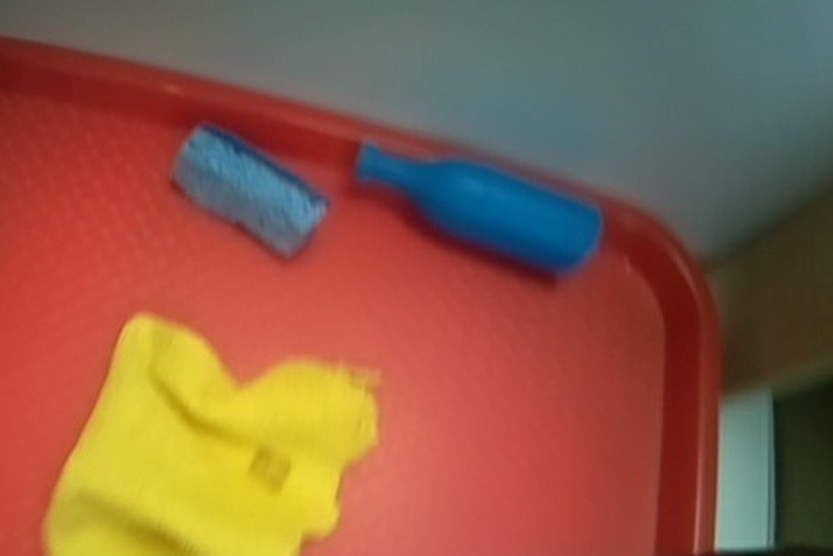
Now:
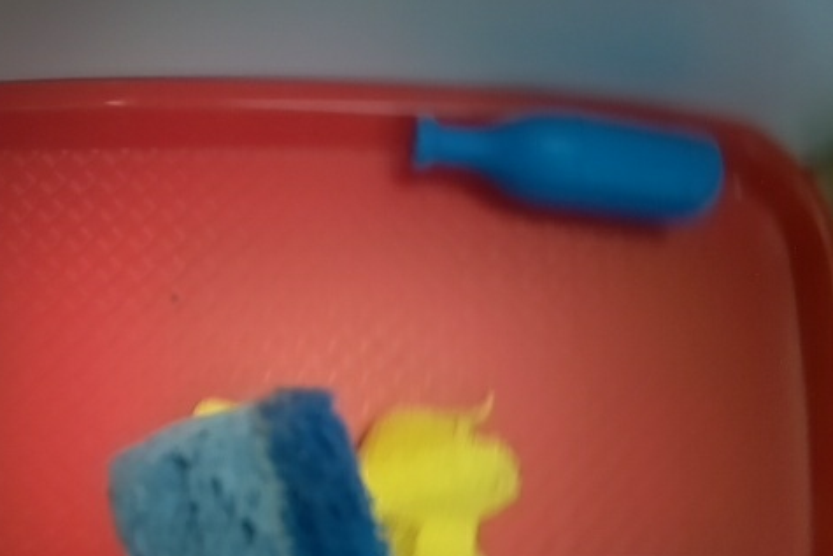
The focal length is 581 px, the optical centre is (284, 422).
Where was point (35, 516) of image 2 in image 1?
out of view
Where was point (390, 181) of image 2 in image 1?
[337, 192]
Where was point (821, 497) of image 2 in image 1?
[668, 533]
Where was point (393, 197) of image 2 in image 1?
[337, 204]
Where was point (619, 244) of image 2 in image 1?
[514, 283]
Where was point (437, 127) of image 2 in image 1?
[378, 152]
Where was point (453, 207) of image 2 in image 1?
[383, 223]
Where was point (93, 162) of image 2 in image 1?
[108, 123]
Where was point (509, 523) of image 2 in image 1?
[377, 483]
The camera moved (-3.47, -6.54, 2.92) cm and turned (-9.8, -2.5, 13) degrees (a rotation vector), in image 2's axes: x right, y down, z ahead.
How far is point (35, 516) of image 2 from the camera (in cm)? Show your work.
Match in image 1: out of view, so can't triangulate
Depth ~ 21.3 cm
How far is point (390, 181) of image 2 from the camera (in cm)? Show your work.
Match in image 1: (337, 192)
Lens distortion: small
With the camera's turn undone = (337, 192) rotated by (9.8, 2.5, -13) degrees = (298, 57)
Disparity in y = 57 - 181 = -124 px
Pixels from centre = 57 - 422 = -365 px
Depth = (focal length * move down - pixels from centre * move ahead) / disparity = (581 * (-6.54) - (-365) * 2.92) / (-124) = (-3799.74 - (-1065.8)) / (-124) = -2733.94 / (-124) = 22.0 cm
